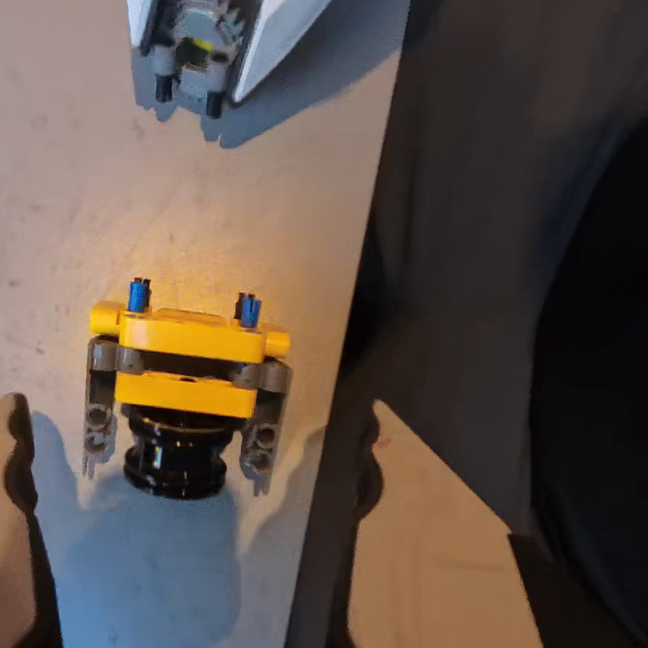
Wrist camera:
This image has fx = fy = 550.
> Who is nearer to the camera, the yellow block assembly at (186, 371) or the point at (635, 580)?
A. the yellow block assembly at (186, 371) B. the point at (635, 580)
A. the yellow block assembly at (186, 371)
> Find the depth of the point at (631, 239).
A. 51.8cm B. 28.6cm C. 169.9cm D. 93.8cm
B. 28.6cm
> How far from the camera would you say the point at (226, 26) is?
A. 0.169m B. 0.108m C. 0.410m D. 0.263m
A. 0.169m
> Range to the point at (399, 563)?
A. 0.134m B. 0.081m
B. 0.081m
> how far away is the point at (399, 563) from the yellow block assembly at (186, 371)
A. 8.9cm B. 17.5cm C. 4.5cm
A. 8.9cm
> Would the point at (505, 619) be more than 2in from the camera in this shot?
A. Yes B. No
A. Yes
